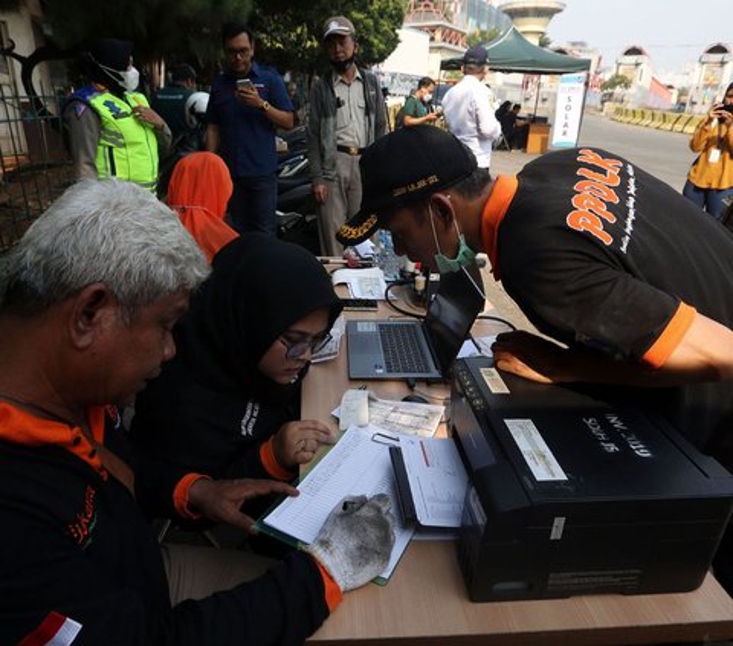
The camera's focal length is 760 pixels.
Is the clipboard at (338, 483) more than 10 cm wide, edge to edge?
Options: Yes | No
Yes
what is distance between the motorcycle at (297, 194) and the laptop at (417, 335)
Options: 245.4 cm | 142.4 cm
245.4 cm
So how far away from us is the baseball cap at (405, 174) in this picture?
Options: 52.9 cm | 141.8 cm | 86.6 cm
141.8 cm
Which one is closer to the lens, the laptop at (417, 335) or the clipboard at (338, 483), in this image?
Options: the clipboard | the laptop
the clipboard
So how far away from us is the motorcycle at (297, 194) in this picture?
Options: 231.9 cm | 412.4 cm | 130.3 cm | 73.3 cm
412.4 cm
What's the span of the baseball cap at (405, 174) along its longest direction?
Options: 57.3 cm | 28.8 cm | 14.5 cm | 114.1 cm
28.8 cm
